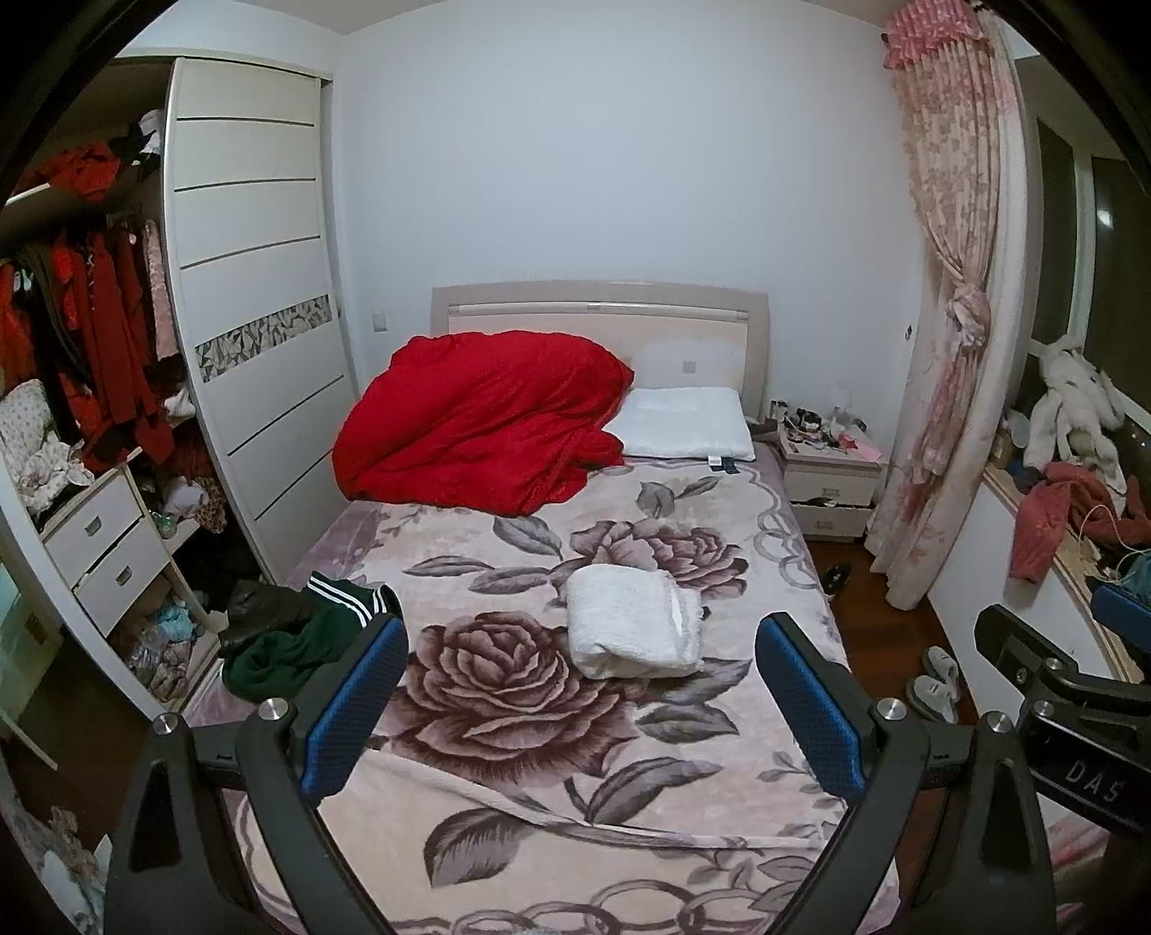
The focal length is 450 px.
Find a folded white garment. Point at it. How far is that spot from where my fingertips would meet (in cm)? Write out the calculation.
Where the fingertips would meet: pixel (578, 610), depth ≈ 13.1 cm
Folded white garment: pixel (634, 631), depth ≈ 84.6 cm
Ahead = object depth - fingertip depth = 84.6 - 13.1 = 71.5 cm
Right of the fingertips ≈ 10.8 cm
Down from the fingertips ≈ 23.7 cm
Straight-line distance = √(ahead² + right² + down²) = √(71.5² + 10.8² + 23.7²) = 76.1 cm
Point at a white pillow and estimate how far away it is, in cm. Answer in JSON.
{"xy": [684, 421], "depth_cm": 155.0}
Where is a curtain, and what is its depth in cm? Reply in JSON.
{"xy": [943, 360], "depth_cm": 139.2}
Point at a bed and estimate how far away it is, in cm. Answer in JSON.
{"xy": [504, 727], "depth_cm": 69.8}
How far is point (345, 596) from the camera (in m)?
0.89
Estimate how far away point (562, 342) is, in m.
1.50
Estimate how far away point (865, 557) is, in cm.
208.2
